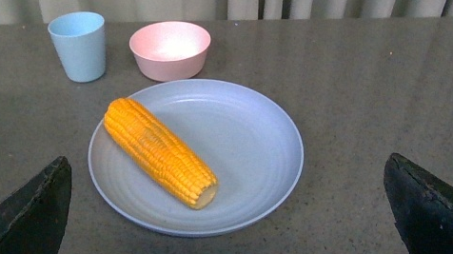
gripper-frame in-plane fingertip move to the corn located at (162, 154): left 4.1 centimeters, then down 17.7 centimeters
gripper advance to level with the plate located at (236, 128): 29.1 centimeters
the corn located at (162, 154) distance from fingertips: 27.6 centimeters
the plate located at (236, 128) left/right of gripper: right
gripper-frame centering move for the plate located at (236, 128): right 4.0 centimeters, then down 20.9 centimeters
